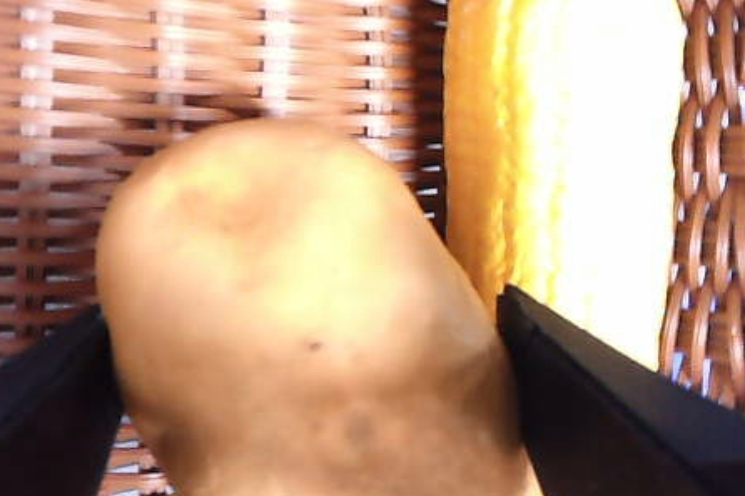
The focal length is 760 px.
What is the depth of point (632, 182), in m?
0.15
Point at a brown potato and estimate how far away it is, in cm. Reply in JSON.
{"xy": [313, 363], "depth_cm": 10.2}
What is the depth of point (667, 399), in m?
0.09
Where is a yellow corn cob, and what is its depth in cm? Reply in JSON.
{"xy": [565, 37], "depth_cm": 15.0}
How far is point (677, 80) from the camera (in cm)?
16.3
